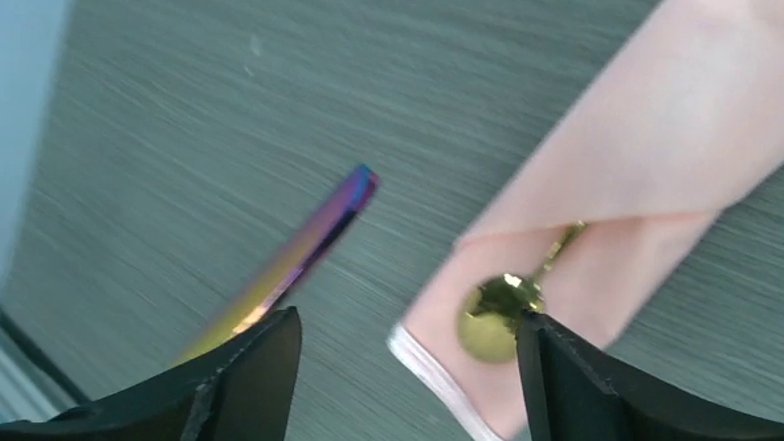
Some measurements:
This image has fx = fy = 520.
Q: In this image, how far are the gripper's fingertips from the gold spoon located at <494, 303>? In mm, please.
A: 110 mm
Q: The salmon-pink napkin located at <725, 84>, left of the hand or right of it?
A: Right
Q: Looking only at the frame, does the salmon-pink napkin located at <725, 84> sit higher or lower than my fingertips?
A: Higher
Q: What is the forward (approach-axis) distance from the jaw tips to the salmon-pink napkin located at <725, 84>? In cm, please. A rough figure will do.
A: 11 cm
